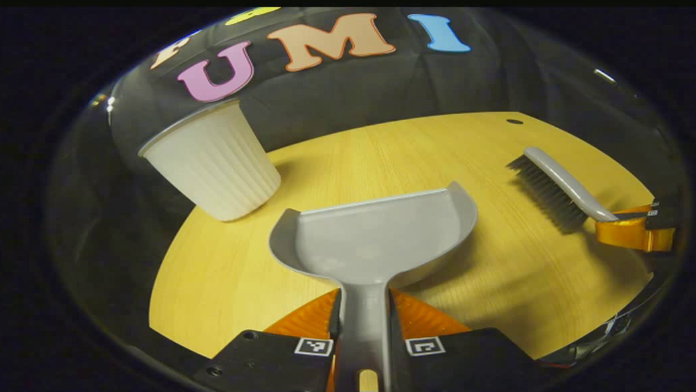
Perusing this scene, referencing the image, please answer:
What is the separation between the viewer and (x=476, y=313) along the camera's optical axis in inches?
4.56

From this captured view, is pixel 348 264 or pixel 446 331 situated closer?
pixel 446 331

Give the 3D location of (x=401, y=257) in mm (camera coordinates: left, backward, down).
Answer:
(-44, -166, 58)

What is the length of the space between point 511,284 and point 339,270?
0.496ft

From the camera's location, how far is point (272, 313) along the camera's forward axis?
0.169m

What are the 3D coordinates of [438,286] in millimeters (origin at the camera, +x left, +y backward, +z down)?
(-74, -149, 84)

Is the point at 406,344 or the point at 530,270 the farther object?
the point at 530,270

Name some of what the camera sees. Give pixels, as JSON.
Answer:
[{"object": "white bin", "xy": [213, 162]}, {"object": "dustpan", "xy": [374, 239]}, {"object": "yellow worktop", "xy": [219, 286]}]

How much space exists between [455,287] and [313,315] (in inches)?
4.64

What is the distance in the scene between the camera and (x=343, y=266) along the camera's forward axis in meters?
0.174

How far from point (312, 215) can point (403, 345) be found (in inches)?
7.55

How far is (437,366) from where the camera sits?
0.044 m

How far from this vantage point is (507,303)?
0.111 metres

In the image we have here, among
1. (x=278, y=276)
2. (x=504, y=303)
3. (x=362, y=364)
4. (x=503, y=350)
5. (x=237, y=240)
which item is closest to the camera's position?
(x=503, y=350)

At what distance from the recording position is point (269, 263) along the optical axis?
0.757 ft

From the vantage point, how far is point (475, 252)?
6.44 inches

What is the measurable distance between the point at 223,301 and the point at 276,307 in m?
0.084

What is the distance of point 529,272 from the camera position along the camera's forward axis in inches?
4.84
